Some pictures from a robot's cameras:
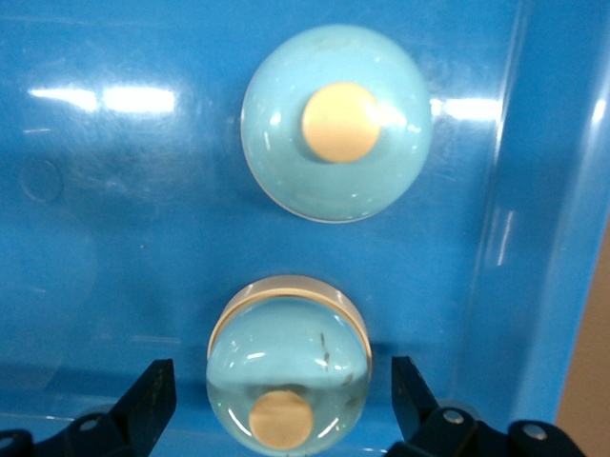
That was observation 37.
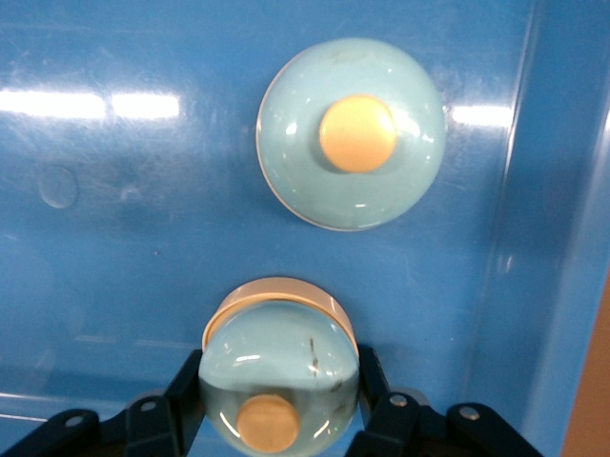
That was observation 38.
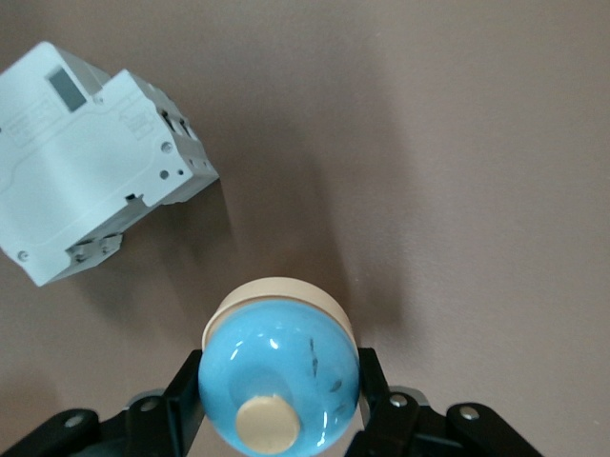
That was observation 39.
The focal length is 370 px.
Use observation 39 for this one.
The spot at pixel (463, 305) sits 16.5 cm from the camera.
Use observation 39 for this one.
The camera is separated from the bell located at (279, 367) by 11.6 cm.
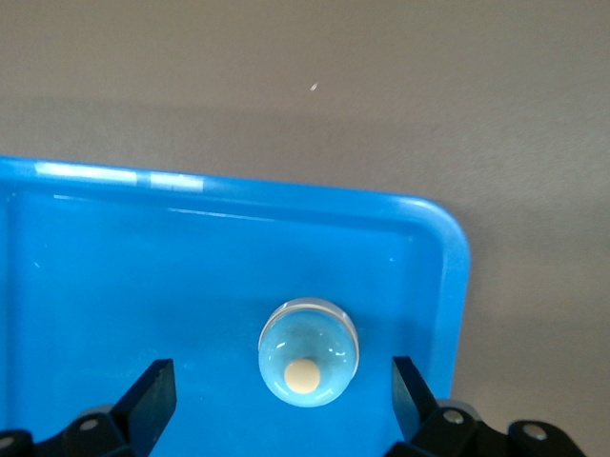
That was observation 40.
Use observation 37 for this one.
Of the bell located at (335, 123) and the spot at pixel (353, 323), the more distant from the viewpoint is the spot at pixel (353, 323).
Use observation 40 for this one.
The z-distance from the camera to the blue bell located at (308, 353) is 20.7 cm.
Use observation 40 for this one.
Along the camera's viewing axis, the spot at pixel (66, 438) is 9.8 cm out.
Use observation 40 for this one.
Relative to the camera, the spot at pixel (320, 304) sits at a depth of 23.1 cm.
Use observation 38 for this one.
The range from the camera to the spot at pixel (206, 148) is 14.0 cm.
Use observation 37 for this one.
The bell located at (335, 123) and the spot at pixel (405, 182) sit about 3.1 cm from each other.
